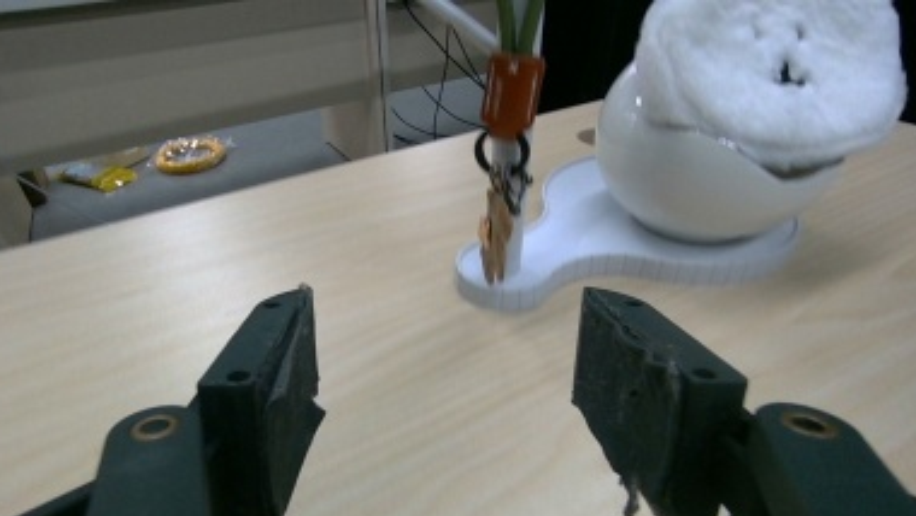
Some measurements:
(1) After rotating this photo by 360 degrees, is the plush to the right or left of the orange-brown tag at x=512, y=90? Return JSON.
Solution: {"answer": "right"}
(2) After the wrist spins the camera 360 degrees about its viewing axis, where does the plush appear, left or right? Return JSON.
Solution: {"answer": "right"}
